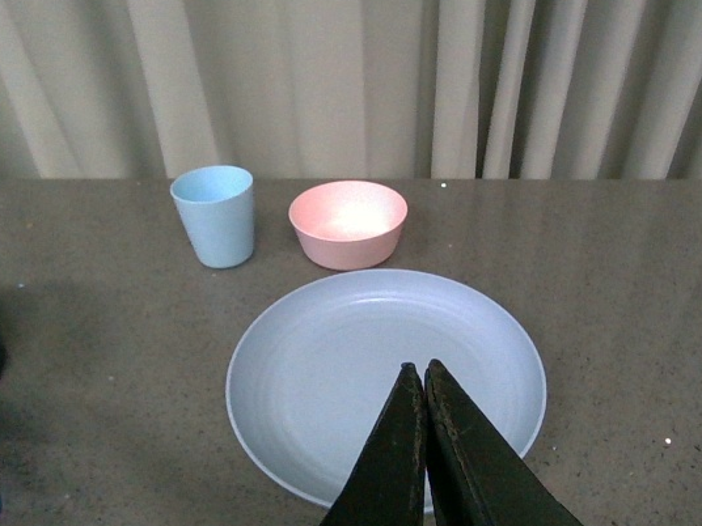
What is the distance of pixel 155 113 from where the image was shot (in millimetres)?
643

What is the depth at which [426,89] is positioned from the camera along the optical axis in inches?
25.48

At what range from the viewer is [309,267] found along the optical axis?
52.1cm

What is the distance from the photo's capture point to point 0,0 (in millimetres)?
565

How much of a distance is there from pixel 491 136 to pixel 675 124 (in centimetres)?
22.5

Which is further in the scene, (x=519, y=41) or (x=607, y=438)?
(x=519, y=41)

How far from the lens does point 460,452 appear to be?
0.07m

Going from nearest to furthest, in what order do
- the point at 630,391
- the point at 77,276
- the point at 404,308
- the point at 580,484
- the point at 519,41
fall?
the point at 580,484 < the point at 630,391 < the point at 404,308 < the point at 77,276 < the point at 519,41

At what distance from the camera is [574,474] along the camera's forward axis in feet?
1.06

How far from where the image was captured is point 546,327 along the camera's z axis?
436 millimetres

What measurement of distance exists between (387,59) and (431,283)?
297 millimetres

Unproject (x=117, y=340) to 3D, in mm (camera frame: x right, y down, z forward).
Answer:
(-194, 65, 444)

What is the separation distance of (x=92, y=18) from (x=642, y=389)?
0.67 metres

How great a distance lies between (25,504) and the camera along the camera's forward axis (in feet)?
1.07

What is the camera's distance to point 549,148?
2.103 feet

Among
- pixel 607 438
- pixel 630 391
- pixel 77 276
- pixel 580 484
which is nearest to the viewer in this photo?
pixel 580 484

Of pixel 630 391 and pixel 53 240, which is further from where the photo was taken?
pixel 53 240

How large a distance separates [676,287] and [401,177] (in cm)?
36.2

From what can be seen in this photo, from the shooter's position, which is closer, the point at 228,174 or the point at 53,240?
the point at 228,174

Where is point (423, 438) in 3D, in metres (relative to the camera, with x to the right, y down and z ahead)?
(0.011, 0.027, 0.079)

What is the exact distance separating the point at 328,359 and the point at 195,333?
0.399ft

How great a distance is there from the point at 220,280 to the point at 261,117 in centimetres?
26.0

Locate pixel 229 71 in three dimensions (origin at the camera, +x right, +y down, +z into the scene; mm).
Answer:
(-143, -228, 624)
